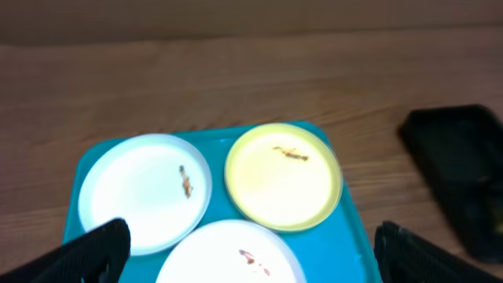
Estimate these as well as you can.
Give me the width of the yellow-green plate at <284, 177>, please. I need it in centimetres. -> 18.9cm.
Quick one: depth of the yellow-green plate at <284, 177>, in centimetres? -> 42.6cm.
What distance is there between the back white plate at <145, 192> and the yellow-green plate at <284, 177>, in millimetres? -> 220mm.
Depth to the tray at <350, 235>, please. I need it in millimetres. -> 385mm.
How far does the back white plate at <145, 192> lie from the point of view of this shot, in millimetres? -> 389mm.
